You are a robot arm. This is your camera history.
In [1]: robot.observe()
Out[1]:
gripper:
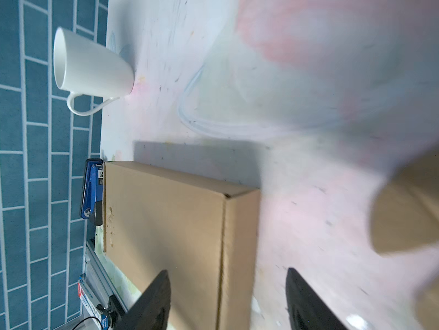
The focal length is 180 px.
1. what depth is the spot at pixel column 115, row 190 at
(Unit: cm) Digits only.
30.6
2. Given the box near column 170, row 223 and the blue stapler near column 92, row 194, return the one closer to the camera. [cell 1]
box
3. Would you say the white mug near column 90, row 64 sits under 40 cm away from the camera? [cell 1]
yes
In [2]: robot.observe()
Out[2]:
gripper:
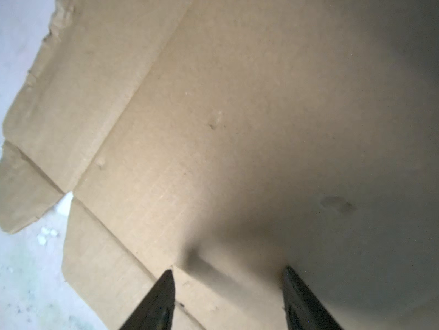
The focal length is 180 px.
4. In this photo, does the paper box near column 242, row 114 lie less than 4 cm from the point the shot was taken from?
no
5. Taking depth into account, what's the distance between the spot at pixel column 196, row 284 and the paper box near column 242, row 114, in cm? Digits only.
9.4
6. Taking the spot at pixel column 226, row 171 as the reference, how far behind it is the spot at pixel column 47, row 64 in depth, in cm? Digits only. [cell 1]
20.8
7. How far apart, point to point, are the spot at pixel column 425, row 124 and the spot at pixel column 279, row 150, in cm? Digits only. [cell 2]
5.7
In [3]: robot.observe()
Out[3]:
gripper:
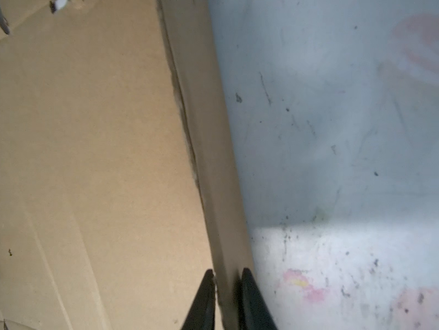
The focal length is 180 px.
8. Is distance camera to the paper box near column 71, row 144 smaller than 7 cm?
no
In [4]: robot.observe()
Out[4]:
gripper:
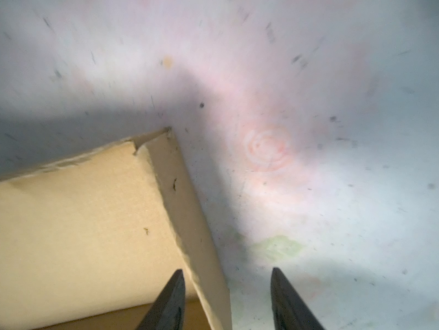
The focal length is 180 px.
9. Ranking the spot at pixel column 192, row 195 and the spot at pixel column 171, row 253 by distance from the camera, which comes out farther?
spot at pixel column 171, row 253
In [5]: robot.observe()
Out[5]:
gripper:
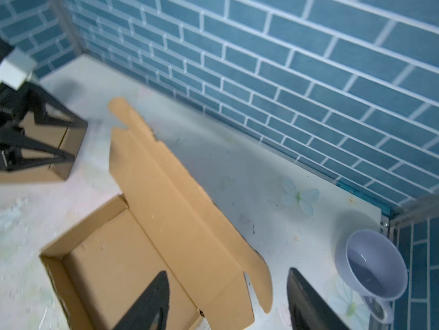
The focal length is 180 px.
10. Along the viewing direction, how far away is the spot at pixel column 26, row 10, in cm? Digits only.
61.2
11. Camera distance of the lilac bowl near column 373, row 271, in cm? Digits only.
38.9
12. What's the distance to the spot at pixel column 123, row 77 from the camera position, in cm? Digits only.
68.1
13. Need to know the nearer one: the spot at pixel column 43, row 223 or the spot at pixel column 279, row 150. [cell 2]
spot at pixel column 279, row 150
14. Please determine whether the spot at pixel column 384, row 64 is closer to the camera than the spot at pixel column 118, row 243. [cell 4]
yes
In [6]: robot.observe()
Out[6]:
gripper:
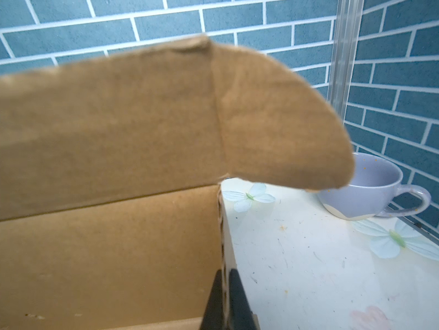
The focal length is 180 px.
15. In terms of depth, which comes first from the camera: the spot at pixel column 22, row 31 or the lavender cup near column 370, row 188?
lavender cup near column 370, row 188
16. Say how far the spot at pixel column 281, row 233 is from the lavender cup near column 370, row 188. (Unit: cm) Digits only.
14.1
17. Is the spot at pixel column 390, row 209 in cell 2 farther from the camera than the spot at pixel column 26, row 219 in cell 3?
no
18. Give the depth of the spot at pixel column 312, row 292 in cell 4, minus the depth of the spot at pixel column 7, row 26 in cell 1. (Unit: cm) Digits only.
-19.2
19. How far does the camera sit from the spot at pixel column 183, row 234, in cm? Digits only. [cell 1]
19.1
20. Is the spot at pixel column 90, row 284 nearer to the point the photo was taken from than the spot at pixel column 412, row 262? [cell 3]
no
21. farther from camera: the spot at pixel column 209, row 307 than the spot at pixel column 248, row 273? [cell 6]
no
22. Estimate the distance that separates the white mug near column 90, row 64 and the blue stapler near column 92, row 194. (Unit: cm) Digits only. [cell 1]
29.1
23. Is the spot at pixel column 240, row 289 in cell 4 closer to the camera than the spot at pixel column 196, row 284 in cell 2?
no
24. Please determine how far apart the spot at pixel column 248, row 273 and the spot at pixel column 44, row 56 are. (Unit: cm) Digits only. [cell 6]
50.0
